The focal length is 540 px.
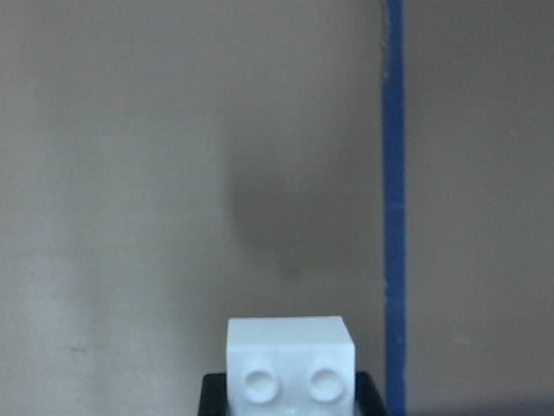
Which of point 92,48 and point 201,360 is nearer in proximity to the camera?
point 92,48

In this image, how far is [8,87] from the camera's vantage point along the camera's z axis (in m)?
0.231

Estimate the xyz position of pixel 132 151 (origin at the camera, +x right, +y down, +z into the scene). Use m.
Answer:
(-0.065, -0.025, 0.238)

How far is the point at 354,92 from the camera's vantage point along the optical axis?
0.239m

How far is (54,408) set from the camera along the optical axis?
0.256 metres

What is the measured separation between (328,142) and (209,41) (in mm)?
68

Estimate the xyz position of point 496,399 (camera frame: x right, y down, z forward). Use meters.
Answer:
(0.105, 0.092, 0.264)

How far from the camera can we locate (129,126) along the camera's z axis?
0.236 meters

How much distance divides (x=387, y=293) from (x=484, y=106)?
94mm

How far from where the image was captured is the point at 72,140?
0.775ft

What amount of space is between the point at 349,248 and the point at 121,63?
131mm

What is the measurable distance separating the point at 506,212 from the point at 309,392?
15.0 cm

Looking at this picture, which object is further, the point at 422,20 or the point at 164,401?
the point at 164,401

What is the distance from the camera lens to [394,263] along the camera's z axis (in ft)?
0.825

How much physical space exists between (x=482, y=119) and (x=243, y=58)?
108 mm

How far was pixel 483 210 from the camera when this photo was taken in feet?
0.819

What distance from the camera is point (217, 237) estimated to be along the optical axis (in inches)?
9.69

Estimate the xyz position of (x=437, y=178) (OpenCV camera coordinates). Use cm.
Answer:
(7.1, -1.3, 24.6)

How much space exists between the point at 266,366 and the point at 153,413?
141 millimetres

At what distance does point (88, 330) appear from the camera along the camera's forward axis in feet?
0.822
